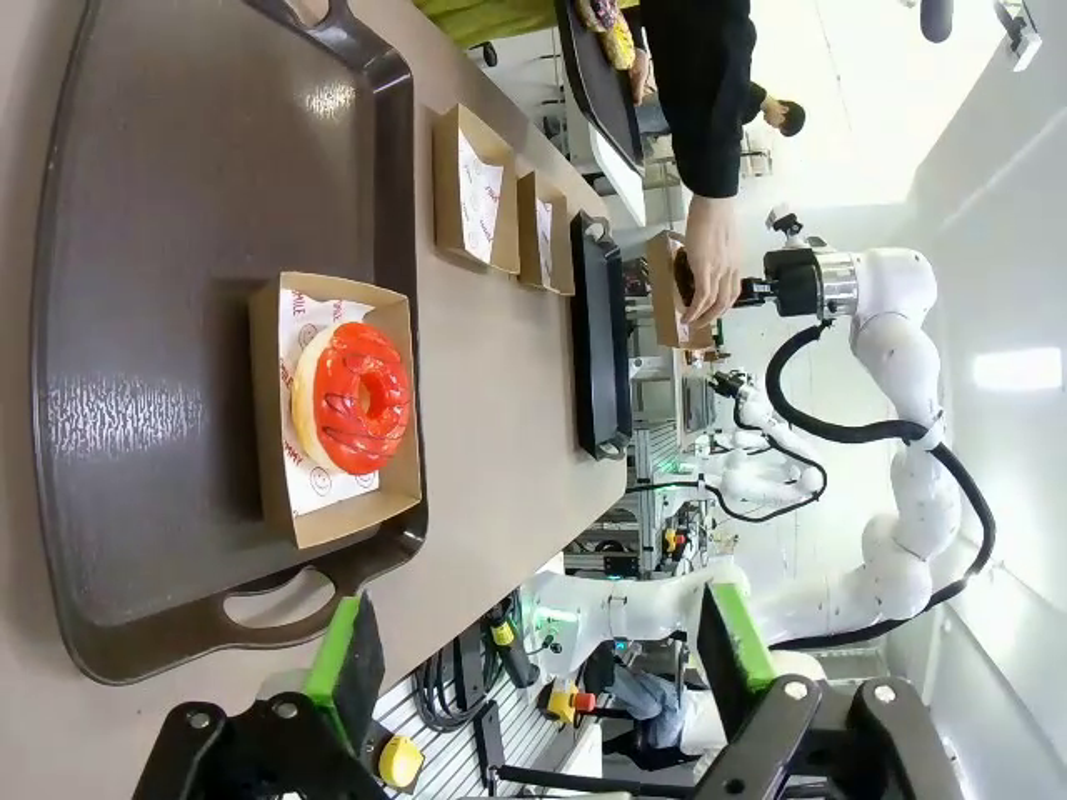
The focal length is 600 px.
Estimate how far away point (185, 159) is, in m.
0.261
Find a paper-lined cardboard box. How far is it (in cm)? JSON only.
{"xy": [536, 257], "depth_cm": 69.0}
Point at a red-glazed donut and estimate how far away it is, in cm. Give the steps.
Position in the image: (360, 395)
Opposite edges: (352, 324), (352, 474)
Span in the image = 474 − 324 = 150 px
Real span ≈ 9.0 cm
Depth = focal length × real span / span in the image = 600 × 9.0 / 150 = 36.0 cm
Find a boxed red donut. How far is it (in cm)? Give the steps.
Position in the image: (330, 337)
Opposite edges: (326, 278), (343, 535)
Span in the image = √((343 − 326)² + (535 − 278)²) = 258 px
Real span ≈ 15.3 cm
Depth = focal length × real span / span in the image = 600 × 15.3 / 258 = 35.6 cm
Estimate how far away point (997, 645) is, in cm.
238.0
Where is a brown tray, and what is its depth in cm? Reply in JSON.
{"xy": [227, 154], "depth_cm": 28.9}
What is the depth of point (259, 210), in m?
0.316
